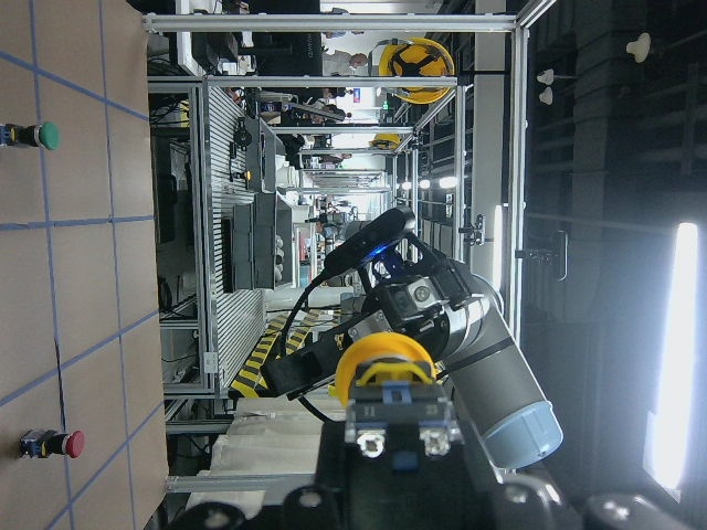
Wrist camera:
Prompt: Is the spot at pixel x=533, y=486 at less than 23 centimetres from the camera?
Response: yes

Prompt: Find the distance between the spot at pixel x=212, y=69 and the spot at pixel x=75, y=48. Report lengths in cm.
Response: 119.0 centimetres

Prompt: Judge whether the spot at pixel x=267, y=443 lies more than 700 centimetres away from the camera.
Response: no

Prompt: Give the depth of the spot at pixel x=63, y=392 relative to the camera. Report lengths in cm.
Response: 87.1 centimetres

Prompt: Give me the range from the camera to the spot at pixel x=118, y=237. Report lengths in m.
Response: 1.102 metres

